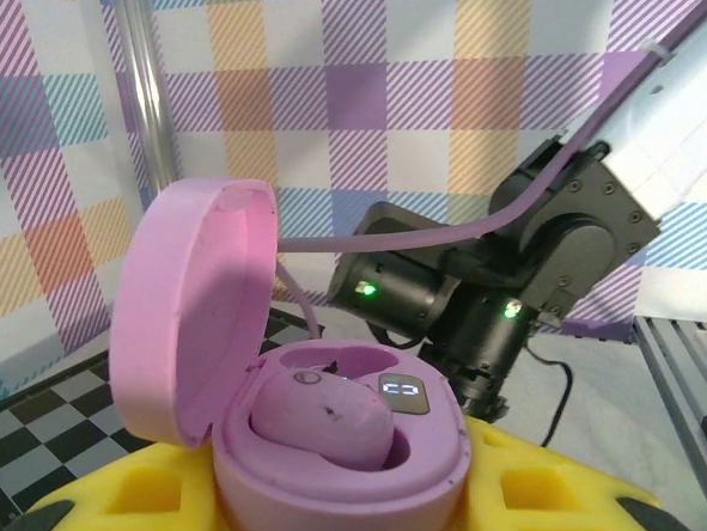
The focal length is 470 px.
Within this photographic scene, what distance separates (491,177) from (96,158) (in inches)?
22.24

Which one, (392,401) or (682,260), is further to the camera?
(682,260)

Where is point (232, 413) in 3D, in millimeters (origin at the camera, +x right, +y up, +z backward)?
(-18, -22, -69)

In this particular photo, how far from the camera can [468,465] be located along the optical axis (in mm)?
63

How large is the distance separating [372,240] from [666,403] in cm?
42.6

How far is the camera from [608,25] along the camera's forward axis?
554 mm

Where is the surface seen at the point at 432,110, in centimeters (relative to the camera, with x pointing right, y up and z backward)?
(10.7, 21.0, -64.3)

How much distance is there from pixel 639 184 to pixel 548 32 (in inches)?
16.58

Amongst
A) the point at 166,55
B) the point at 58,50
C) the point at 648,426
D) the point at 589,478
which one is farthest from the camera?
the point at 166,55

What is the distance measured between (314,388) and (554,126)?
63.1cm

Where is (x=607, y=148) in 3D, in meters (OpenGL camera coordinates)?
(0.127, 0.058, -0.238)

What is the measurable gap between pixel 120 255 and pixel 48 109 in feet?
0.759

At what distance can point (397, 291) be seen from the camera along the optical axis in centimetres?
27.0

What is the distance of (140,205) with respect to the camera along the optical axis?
0.766 meters

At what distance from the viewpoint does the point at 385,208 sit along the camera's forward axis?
281 mm

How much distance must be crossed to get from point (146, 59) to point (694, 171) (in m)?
0.726

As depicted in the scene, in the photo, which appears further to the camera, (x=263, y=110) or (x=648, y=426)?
(x=263, y=110)

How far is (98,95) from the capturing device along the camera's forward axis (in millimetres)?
666

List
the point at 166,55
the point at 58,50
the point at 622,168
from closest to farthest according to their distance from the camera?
the point at 622,168 < the point at 58,50 < the point at 166,55

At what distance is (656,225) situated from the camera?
24.4cm

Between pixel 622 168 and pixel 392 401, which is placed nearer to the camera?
pixel 392 401

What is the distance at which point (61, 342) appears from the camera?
631mm

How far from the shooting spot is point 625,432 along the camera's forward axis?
0.456 meters
